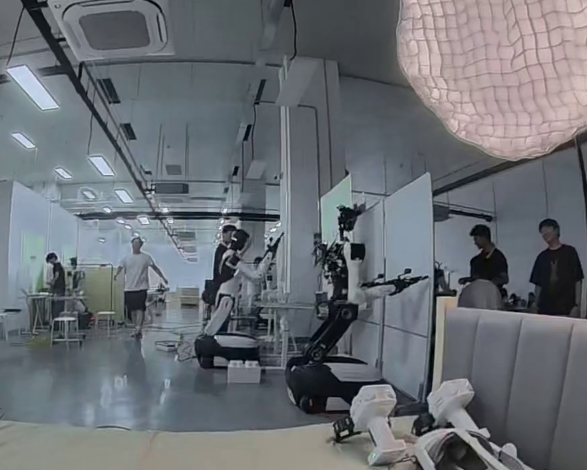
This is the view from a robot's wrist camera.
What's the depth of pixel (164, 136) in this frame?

Around 7550 millimetres.

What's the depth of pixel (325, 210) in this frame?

Around 4804 millimetres.

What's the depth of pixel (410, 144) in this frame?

Around 7449 millimetres.

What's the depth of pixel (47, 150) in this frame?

Around 6422 millimetres.

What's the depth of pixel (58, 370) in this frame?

Around 3314 millimetres.

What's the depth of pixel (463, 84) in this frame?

Around 1280 millimetres.

